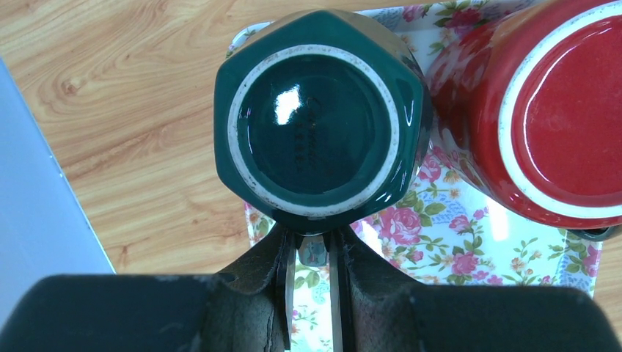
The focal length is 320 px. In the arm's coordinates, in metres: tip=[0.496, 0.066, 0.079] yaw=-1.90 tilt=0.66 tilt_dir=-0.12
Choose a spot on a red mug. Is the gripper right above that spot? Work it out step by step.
Red mug: pixel (525, 78)
Going straight down, the gripper lands at: (328, 183)
Offset right in the picture ≈ 0.071 m
Offset up in the picture ≈ 0.061 m
Picture right, in the arm's axes = (cos(yaw), sin(yaw)) = (cos(-1.90), sin(-1.90)) = (-0.323, -0.946)
Picture up, in the arm's axes = (-sin(yaw), cos(yaw)) = (0.946, -0.323)
Move = offset right × picture right + offset up × picture up = 0.071 × (-0.323, -0.946) + 0.061 × (0.946, -0.323) = (0.035, -0.087) m
Goal = tip + move = (0.496, 0.066) + (0.035, -0.087) = (0.531, -0.021) m
Length of the move = √(0.035² + (-0.087)²) = 0.094 m
Lined up (within 0.02 m)? 0.094 ≥ 0.02, so no
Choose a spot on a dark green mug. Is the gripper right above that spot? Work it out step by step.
Dark green mug: pixel (323, 104)
Going straight down, the gripper lands at: (328, 183)
Offset right in the picture ≈ 0.010 m
Offset up in the picture ≈ 0.052 m
Picture right, in the arm's axes = (cos(yaw), sin(yaw)) = (cos(-1.90), sin(-1.90)) = (-0.323, -0.946)
Picture up, in the arm's axes = (-sin(yaw), cos(yaw)) = (0.946, -0.323)
Move = offset right × picture right + offset up × picture up = 0.010 × (-0.323, -0.946) + 0.052 × (0.946, -0.323) = (0.046, -0.026) m
Goal = tip + move = (0.496, 0.066) + (0.046, -0.026) = (0.542, 0.040) m
Length of the move = √(0.046² + (-0.026)²) = 0.053 m
Lined up (within 0.02 m)? 0.053 ≥ 0.02, so no
